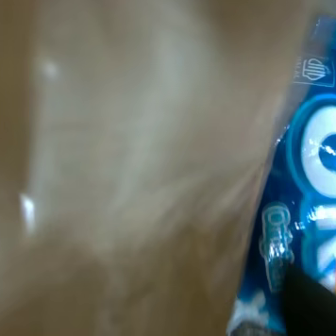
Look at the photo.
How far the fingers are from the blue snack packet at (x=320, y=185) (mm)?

About 63 mm straight-line.

